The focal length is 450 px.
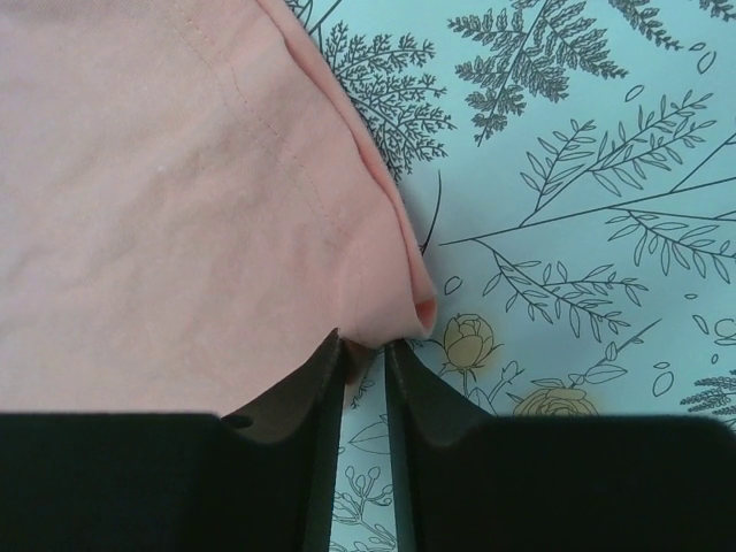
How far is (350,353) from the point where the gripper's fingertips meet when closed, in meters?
0.007

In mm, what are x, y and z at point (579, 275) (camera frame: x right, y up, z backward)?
(62, 2, -133)

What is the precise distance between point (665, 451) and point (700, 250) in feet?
0.387

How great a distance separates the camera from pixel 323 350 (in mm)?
123

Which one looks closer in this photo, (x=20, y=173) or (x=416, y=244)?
(x=416, y=244)

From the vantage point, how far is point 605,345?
0.137m

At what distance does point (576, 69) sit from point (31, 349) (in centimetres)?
22.9

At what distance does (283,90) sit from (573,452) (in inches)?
5.16

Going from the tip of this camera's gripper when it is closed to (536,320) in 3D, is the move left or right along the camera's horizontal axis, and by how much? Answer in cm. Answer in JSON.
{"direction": "right", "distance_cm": 5.3}

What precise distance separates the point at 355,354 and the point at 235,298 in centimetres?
4.8

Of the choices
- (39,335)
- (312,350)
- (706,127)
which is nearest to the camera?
(706,127)

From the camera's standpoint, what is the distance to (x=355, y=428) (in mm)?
166

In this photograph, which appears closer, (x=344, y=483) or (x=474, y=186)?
(x=474, y=186)

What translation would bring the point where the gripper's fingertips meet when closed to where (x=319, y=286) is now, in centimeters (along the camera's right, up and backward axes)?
(-1.5, 1.7, -0.3)

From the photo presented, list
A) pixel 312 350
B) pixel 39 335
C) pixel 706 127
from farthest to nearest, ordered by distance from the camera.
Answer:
pixel 39 335 > pixel 312 350 > pixel 706 127

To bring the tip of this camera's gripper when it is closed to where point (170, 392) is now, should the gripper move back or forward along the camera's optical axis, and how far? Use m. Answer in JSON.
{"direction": "forward", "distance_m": 0.032}

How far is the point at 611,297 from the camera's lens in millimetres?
133

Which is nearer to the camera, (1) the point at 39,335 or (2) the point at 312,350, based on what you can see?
(2) the point at 312,350

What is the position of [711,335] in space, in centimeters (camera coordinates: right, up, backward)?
(9.9, -1.6, -13.0)

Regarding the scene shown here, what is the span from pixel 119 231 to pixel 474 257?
0.418ft

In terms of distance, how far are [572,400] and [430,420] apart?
8.9 centimetres

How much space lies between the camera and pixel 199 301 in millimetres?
165

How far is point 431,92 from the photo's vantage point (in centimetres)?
12.8

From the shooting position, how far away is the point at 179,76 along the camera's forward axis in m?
0.143

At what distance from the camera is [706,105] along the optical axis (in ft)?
0.375

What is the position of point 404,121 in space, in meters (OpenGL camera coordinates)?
(0.010, 0.047, -0.132)

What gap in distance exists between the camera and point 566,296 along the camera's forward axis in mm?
136
